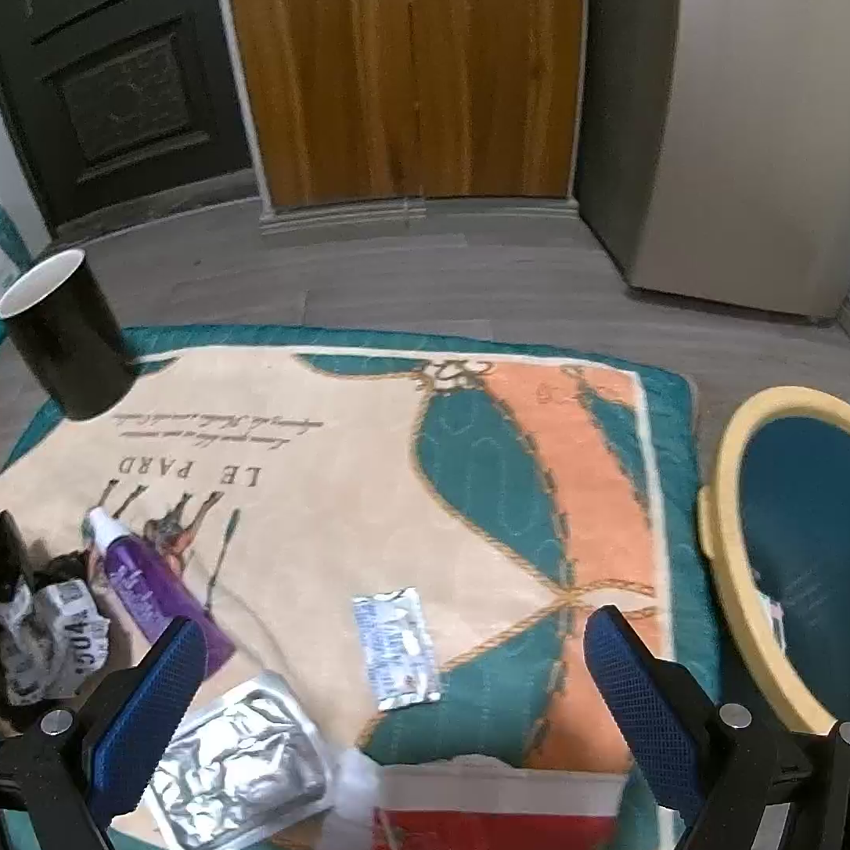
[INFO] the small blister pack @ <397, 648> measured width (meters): 0.033
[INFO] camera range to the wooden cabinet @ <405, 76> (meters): 0.598
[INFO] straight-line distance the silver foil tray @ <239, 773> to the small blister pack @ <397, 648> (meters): 0.094
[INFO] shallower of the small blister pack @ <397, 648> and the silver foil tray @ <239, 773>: silver foil tray
